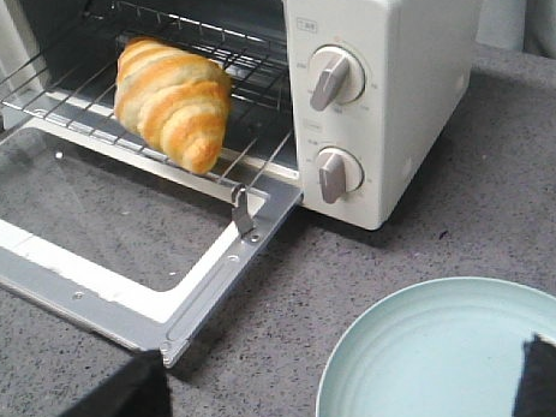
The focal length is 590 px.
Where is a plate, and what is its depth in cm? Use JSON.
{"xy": [441, 410], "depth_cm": 35.9}
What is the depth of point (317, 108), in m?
0.35
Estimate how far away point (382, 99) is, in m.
0.34
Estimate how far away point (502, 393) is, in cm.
36.5
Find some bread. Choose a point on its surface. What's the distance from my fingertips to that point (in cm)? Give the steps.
Where the fingertips would meet: at (354, 388), depth ≈ 11.7 cm
Bread: at (174, 100), depth ≈ 39.6 cm
Forward = object depth − fingertip depth = 39.6 − 11.7 = 27.9 cm
Right of the fingertips ≈ -11.9 cm
Down from the fingertips ≈ -11.8 cm
Total distance = √(forward² + right² + down²) = √(27.9² + (-11.9)² + (-11.8)²) = 32.5 cm
